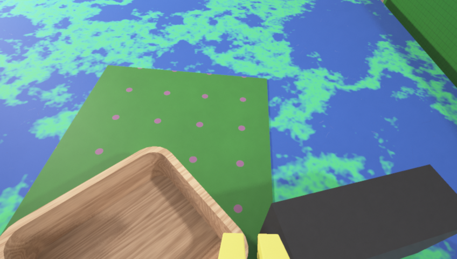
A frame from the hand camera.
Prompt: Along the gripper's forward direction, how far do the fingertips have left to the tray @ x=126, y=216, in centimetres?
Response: Approx. 12.0 centimetres

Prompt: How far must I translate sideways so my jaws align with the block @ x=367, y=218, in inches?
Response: 3.4 inches right

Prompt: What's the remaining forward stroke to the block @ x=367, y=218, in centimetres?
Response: Approx. 5.9 centimetres

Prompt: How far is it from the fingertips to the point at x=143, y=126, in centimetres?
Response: Approx. 24.1 centimetres

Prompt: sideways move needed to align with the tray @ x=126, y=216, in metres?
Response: 0.109 metres left

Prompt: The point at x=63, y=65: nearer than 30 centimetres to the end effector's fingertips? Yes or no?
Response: No

